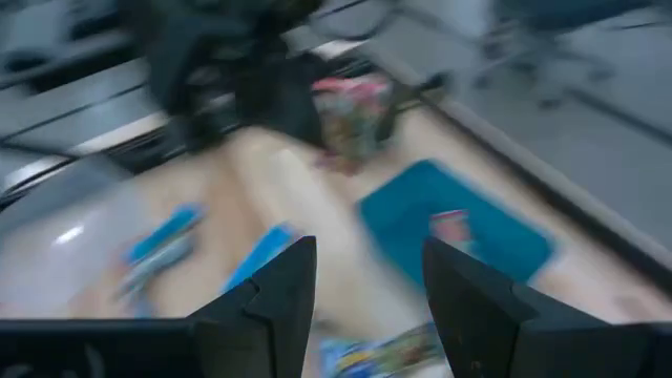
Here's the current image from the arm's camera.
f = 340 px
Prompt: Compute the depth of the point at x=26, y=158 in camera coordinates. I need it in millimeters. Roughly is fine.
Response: I'd say 531mm.

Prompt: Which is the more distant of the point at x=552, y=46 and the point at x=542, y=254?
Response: The point at x=552, y=46 is further away.

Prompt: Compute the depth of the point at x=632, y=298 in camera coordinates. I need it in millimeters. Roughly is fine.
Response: It's about 351mm away.

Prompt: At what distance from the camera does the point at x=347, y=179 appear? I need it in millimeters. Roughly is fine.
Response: Depth: 521mm.

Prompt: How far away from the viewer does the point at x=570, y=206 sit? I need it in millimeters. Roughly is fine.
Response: 417mm from the camera.

